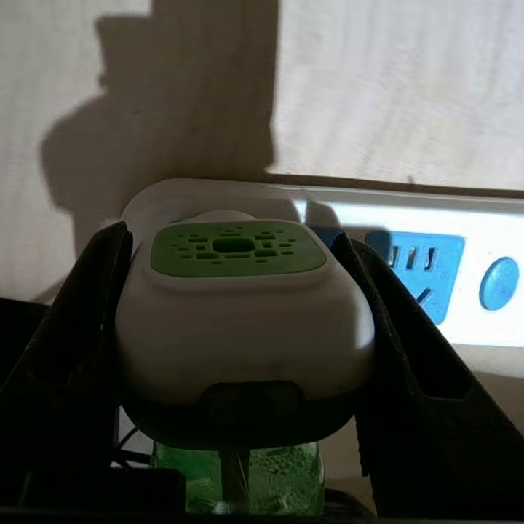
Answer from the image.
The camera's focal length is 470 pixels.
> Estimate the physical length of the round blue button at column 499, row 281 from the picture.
approximately 21 mm
